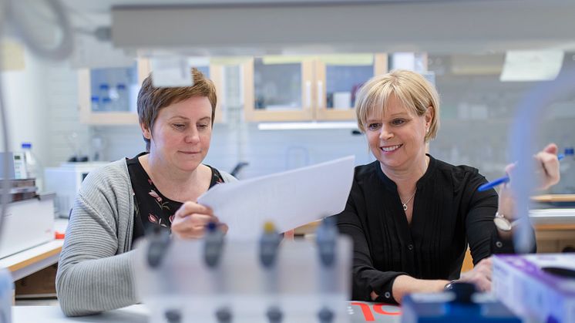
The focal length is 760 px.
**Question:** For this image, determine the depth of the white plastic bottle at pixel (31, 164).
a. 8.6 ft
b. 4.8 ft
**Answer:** a. 8.6 ft

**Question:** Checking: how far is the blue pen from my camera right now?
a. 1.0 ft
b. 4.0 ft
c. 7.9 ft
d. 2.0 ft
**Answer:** b. 4.0 ft

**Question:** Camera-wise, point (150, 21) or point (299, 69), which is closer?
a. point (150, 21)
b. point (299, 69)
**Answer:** a. point (150, 21)

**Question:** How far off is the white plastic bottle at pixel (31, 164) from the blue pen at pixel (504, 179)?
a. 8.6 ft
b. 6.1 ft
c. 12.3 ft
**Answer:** b. 6.1 ft

